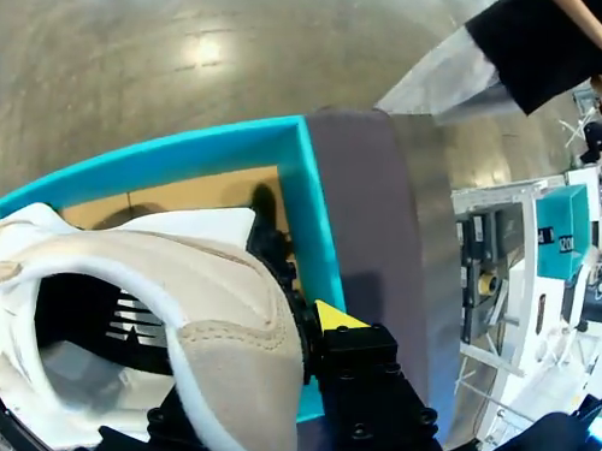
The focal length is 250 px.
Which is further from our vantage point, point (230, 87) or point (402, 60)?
point (402, 60)

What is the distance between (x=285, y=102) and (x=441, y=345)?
3.852 ft

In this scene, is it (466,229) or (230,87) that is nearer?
(466,229)

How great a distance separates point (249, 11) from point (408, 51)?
1.10 meters

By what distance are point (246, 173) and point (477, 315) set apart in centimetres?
125.6

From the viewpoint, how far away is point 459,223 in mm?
988

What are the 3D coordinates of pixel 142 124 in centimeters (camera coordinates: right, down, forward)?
(-75.7, -47.3, 96.8)

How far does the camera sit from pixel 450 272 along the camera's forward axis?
1.384 feet

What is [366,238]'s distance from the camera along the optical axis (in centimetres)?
37.3

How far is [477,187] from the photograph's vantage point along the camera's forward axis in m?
1.49

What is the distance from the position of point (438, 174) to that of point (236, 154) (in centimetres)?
36.0

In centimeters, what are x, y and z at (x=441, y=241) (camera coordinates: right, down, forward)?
(25.6, 3.2, 41.3)

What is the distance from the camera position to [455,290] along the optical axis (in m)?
0.43

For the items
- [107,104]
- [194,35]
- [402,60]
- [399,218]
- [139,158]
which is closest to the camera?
[139,158]

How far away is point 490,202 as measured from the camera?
0.79 meters

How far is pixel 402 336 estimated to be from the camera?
396 millimetres

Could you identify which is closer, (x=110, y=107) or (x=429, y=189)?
(x=429, y=189)

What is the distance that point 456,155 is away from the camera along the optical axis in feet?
4.69

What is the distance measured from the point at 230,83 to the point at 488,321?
181.2 cm

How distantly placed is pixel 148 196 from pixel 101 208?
8.0cm

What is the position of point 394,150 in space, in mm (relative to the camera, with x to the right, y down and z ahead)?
(154, -121, 384)

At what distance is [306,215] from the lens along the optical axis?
24.6cm

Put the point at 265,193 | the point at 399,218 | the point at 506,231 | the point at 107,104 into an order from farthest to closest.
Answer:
the point at 107,104 → the point at 506,231 → the point at 399,218 → the point at 265,193
